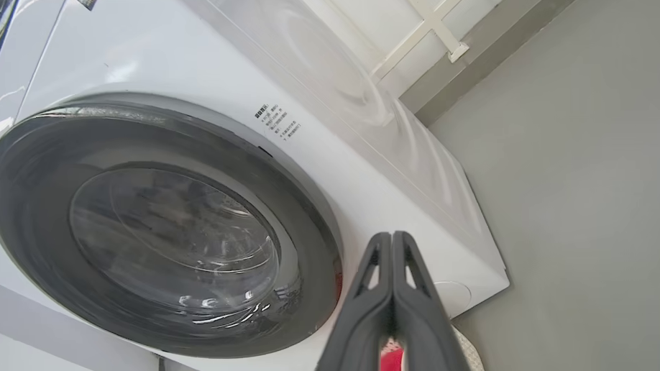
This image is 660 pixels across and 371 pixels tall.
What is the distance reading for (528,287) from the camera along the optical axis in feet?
1.895

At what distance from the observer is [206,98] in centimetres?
45.4

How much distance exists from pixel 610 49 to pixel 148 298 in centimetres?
113.7

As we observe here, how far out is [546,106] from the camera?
2.790 feet

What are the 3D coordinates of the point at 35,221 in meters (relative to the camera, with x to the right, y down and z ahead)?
(-0.408, 0.052, 0.536)

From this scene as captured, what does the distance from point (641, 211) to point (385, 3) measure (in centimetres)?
111.5

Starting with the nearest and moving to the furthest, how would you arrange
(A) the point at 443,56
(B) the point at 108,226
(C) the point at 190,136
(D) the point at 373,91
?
(C) the point at 190,136, (B) the point at 108,226, (D) the point at 373,91, (A) the point at 443,56

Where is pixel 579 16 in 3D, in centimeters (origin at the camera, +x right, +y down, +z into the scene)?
(72.8, -50.3, 97.4)

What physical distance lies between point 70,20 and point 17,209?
0.871 ft

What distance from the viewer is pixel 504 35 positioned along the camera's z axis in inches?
44.36

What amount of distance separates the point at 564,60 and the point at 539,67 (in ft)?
0.273

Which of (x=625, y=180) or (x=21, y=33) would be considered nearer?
(x=21, y=33)

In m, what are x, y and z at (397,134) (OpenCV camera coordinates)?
(0.127, -0.098, 0.672)

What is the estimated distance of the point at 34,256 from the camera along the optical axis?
570mm

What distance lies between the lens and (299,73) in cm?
51.0

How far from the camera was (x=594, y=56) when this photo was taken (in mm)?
818

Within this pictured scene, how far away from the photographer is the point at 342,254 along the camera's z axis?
52.3cm

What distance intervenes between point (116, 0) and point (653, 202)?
0.762 m

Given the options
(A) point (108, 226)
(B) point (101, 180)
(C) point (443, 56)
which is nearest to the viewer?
(B) point (101, 180)

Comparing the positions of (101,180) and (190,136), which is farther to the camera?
(101,180)

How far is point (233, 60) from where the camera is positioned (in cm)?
42.6

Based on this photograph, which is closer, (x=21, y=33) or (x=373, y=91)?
(x=21, y=33)

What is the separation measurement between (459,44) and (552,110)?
0.581 meters
